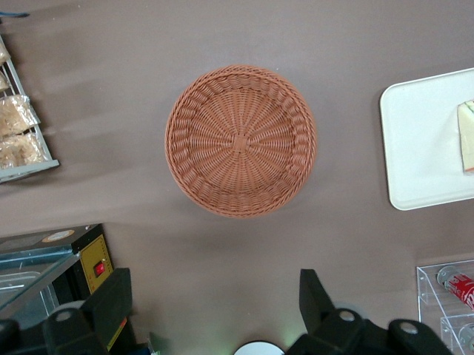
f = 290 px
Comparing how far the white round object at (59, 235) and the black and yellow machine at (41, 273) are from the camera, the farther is the white round object.
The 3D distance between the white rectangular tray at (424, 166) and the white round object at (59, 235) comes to 31.2 inches.
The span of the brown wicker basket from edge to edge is 11.5 inches.
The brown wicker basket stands 2.3 inches high.
